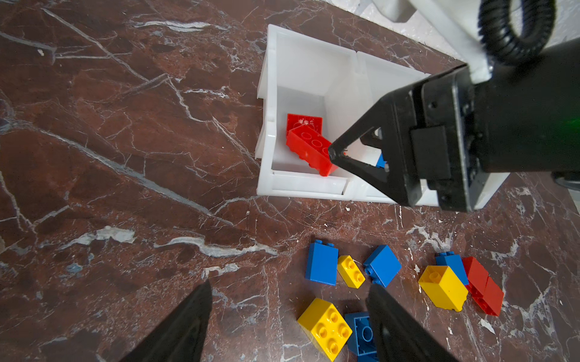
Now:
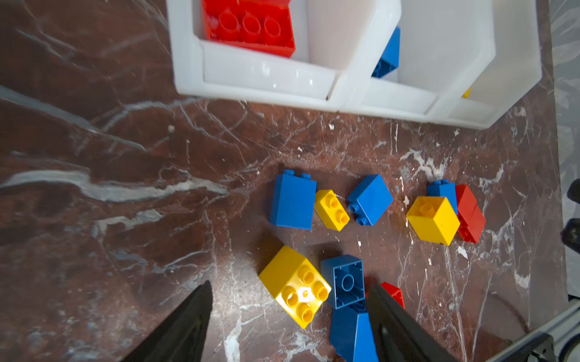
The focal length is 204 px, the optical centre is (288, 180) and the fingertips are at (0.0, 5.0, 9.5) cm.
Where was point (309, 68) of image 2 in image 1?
[330, 178]
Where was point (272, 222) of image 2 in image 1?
[307, 278]
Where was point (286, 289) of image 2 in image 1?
[319, 325]
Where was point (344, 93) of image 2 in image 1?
[353, 190]
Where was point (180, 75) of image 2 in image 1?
[261, 186]
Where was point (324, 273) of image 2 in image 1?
[347, 321]
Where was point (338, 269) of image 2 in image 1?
[358, 320]
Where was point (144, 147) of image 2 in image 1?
[233, 223]
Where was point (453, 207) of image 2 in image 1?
[459, 276]
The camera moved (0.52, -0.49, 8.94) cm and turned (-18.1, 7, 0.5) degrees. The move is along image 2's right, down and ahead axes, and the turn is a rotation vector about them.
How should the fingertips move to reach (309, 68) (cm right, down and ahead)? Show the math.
Same point in image 1: (330, 178)
Lens distortion: small, but non-square pixels can throw off triangulation
Depth ≈ 14.0 cm
Right of the camera ≈ 1.4 cm
Down from the camera ≈ -7.2 cm
Offset = (right, down, depth) - fingertips = (1.4, -7.2, 14.0) - (0.0, 5.0, 9.5) = (1.4, -12.2, 4.5) cm
Between the fingers? no
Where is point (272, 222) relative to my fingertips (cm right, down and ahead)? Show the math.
Same point in image 1: (307, 278)
Lens distortion: small, but non-square pixels can throw off triangulation
Depth ≈ 16.2 cm
Right of the camera = (x - centre x) * depth / focal length = (272 - 288) * 16.2 / 204 = -1.3 cm
Down from the camera = (y - centre y) * depth / focal length = (222 - 180) * 16.2 / 204 = 3.3 cm
Offset = (right, down, depth) - fingertips = (-1.3, 3.3, 16.2) - (0.0, 5.0, 9.5) = (-1.3, -1.7, 6.7) cm
Between the fingers? no
